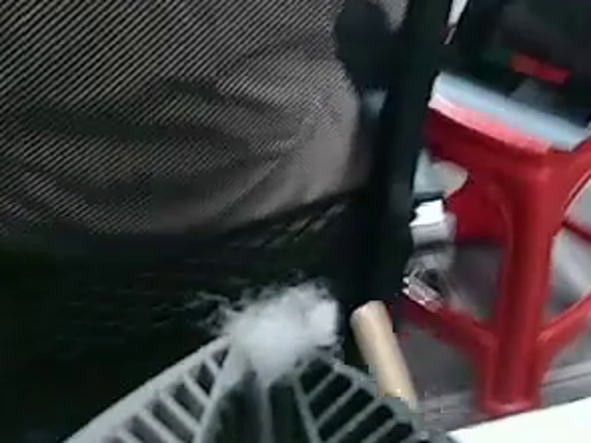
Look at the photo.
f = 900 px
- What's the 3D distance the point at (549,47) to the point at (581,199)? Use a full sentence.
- Taking depth into account, the point at (549,47) and the point at (581,199) are 1.9ft apart.
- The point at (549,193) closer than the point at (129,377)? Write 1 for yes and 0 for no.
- 0
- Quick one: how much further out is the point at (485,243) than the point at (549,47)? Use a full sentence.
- Relative to the camera, the point at (485,243) is deeper than the point at (549,47) by 1.3ft.
